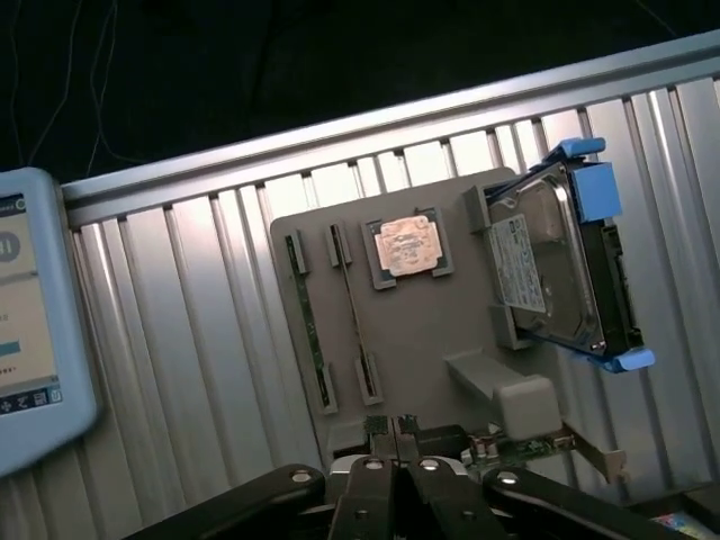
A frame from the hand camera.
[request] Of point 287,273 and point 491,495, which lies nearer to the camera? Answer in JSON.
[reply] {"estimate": "point 491,495"}
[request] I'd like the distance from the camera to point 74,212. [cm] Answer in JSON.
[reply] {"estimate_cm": 37.1}
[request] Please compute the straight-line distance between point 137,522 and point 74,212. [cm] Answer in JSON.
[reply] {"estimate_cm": 26.7}
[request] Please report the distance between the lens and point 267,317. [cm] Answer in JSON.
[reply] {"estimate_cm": 37.1}
